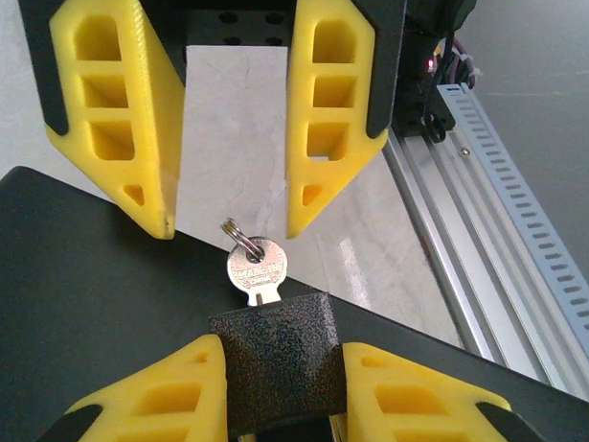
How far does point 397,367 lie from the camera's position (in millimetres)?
76

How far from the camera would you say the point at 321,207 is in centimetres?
10.3

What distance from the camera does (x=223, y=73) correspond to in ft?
1.330

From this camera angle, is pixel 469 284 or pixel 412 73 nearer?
pixel 469 284

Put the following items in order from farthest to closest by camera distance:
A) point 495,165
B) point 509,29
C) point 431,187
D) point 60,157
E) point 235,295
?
1. point 509,29
2. point 495,165
3. point 431,187
4. point 60,157
5. point 235,295

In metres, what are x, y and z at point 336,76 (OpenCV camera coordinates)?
(0.010, -0.036, 0.093)

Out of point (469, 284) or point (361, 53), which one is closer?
point (361, 53)

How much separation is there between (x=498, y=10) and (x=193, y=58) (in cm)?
44.4

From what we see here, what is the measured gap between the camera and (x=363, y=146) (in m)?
0.099

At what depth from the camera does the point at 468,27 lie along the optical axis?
513 millimetres

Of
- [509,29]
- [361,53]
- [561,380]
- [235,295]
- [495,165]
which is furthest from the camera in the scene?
[509,29]

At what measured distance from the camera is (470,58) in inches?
18.54

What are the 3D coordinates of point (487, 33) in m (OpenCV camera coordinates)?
(0.262, -0.255, 0.512)

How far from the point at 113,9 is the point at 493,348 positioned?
330 millimetres

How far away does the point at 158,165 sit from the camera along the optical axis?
0.314 ft

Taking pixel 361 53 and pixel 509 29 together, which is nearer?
pixel 361 53

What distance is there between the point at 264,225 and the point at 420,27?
0.238 meters

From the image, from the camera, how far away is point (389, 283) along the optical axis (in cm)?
31.4

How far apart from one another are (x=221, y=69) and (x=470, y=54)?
0.320 m

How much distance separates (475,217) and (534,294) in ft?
0.274

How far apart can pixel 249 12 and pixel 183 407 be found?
11.8 centimetres

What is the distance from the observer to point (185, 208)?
1.045ft

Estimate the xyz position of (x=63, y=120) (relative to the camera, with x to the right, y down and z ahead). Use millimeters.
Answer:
(-56, -24, 89)
